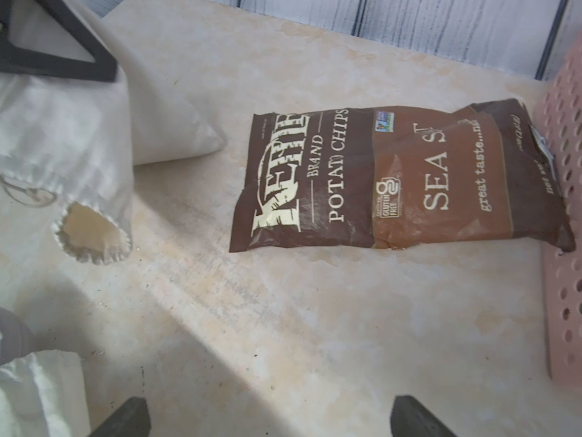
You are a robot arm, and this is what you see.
Prompt: Break down the path from the hand to the glossy brown chip bag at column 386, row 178 into its three gripper-frame parts. Answer in cm.
Response: 9.7 cm to the right, 3.1 cm up and 17.1 cm forward

